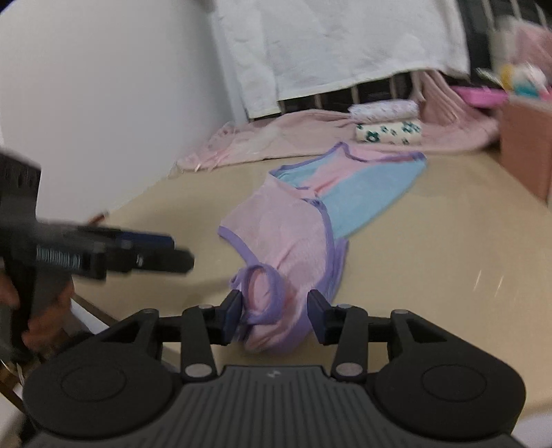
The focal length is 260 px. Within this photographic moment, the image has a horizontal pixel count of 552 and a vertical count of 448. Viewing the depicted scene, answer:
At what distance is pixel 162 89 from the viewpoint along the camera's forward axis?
689 millimetres

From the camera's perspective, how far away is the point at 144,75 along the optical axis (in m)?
0.614

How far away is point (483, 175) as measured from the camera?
32.7cm

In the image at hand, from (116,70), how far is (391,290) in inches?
32.29

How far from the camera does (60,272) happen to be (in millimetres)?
116

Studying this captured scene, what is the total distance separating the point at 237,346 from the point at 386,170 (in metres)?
0.368

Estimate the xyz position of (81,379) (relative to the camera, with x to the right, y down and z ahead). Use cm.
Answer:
(-4.7, 3.6, 4.1)

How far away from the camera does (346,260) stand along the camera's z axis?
0.776 feet

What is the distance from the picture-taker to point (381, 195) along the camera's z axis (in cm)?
33.0

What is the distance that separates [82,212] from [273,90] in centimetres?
68.0

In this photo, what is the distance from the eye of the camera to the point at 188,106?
80.9cm

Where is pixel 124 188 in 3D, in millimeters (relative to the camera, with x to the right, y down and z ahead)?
(-417, -124, 620)

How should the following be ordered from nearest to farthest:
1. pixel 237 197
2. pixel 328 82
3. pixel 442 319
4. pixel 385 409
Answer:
1. pixel 385 409
2. pixel 442 319
3. pixel 237 197
4. pixel 328 82

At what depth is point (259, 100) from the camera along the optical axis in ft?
2.614

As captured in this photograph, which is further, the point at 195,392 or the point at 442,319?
the point at 442,319

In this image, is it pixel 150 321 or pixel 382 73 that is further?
pixel 382 73

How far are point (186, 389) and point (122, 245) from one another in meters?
0.128

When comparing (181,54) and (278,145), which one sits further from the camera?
(181,54)

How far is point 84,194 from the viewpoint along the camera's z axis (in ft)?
1.668

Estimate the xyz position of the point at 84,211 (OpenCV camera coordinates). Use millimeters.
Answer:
(-475, -56, 512)

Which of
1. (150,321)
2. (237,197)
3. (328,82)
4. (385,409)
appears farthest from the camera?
(328,82)

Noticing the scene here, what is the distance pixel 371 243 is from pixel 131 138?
0.691 m

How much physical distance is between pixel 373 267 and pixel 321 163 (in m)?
0.322
